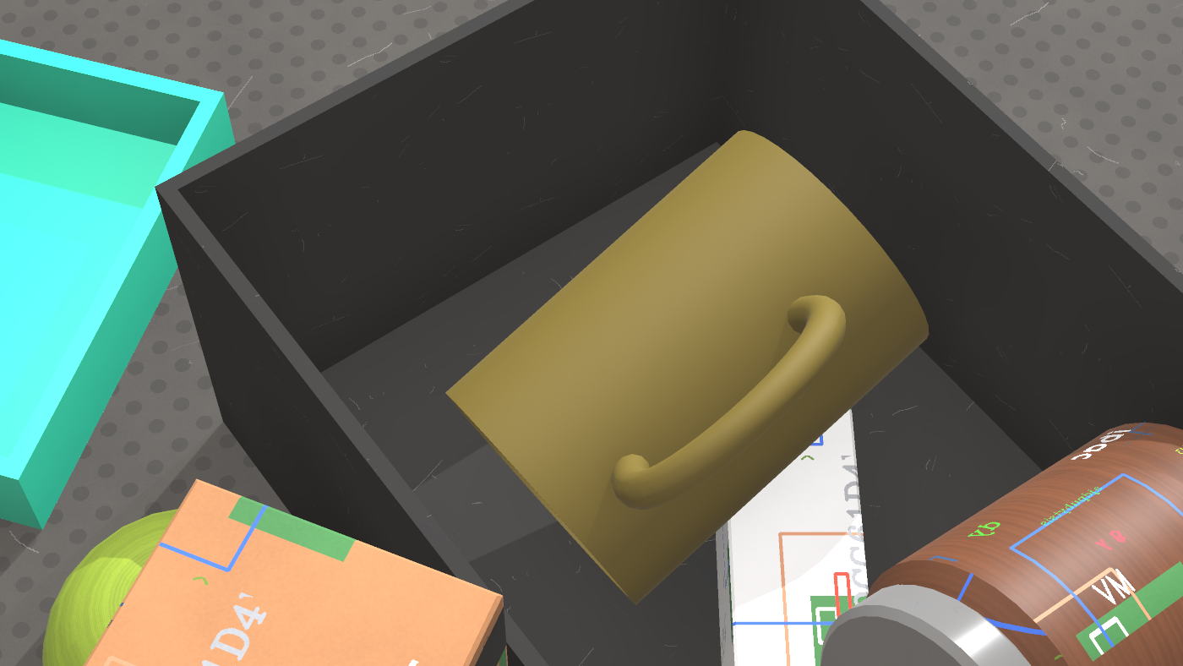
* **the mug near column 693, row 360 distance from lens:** 505 mm.
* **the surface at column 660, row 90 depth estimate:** 629 mm.
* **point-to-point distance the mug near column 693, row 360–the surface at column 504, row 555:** 113 mm.
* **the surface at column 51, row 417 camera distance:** 579 mm.
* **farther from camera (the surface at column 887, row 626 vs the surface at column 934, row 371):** The surface at column 934, row 371.
